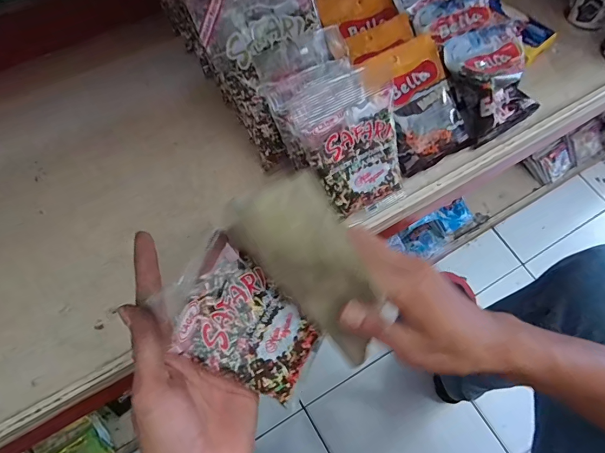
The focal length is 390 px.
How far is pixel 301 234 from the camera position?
0.229m

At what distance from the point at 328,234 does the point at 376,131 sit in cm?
14.8

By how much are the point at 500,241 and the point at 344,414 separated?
0.552 m

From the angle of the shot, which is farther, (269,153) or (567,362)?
(269,153)

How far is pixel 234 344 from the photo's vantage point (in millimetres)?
269

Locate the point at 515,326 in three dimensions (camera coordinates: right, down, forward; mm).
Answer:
(163, 77, 291)

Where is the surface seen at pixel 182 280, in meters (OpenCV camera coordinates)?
(-0.085, 0.039, 0.276)

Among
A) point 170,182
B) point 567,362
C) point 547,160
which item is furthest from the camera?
point 547,160

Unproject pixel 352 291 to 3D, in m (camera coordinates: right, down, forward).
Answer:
(0.031, 0.040, 0.236)

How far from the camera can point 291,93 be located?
0.364 meters

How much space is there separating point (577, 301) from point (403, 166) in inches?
8.38

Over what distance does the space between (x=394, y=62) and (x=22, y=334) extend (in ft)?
1.400

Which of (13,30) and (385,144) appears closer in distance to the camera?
(385,144)

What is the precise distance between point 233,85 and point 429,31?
8.67 inches

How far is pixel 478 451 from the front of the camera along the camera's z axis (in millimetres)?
760

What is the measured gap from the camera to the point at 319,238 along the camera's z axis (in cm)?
23.0

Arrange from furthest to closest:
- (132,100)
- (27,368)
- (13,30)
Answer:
(13,30), (132,100), (27,368)

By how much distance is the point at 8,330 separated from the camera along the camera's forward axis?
0.338 meters

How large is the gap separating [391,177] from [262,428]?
0.989m

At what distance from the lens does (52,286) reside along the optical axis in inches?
13.90

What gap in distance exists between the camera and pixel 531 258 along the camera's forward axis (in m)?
0.896

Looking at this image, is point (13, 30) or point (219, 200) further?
point (13, 30)

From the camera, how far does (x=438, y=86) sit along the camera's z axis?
40.2cm
